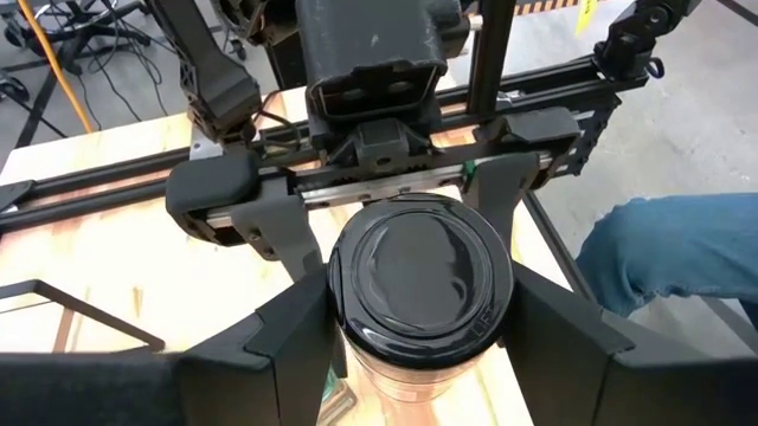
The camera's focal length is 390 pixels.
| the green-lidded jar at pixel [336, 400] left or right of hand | Left. |
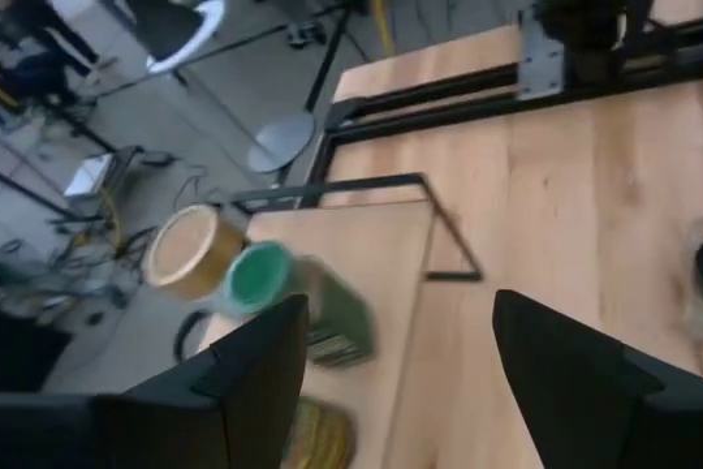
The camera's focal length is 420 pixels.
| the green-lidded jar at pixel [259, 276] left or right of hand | Left. |
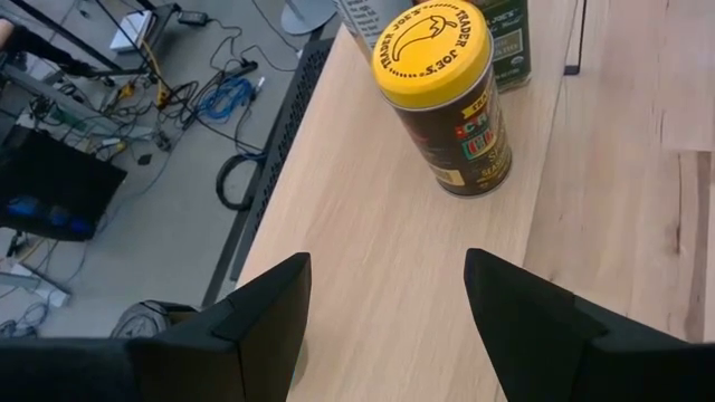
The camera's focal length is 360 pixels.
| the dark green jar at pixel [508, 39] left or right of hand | Right. |
